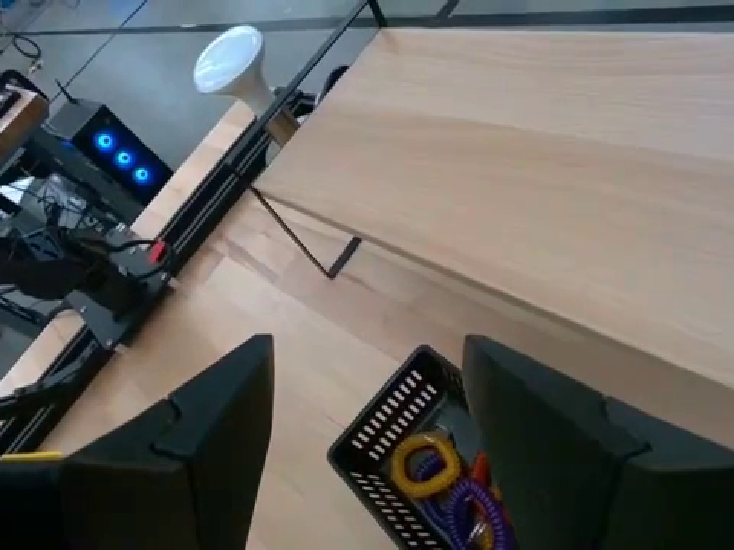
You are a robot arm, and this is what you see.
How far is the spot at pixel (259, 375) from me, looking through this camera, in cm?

Somewhere near 8.8 centimeters.

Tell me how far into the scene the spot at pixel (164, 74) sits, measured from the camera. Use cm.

It's 308.8 centimeters away.

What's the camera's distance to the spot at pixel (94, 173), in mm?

Somewhere near 2151 millimeters.

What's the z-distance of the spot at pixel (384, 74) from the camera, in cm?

Its depth is about 42.4 centimeters.

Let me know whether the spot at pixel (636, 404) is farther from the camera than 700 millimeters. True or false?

false

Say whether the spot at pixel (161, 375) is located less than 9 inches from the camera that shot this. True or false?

false

